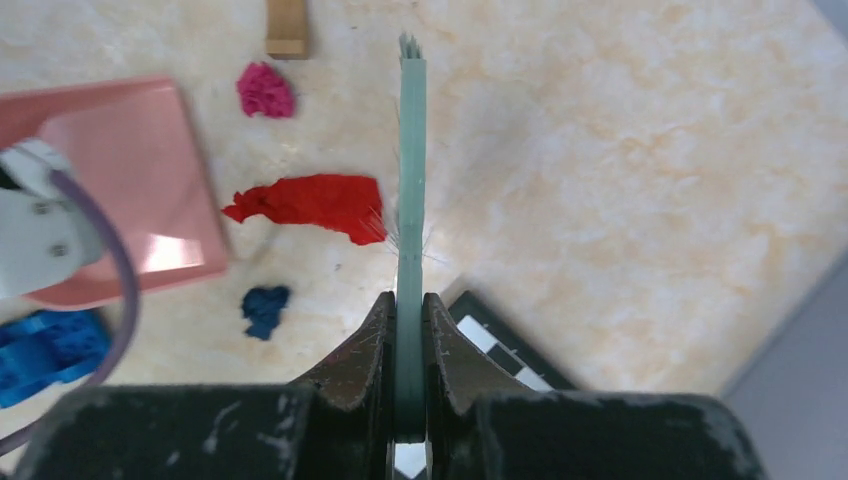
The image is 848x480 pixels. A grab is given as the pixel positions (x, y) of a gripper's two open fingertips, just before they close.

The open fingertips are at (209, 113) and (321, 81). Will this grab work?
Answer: Yes

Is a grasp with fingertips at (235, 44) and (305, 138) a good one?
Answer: Yes

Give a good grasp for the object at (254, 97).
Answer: [[248, 57], [282, 129]]

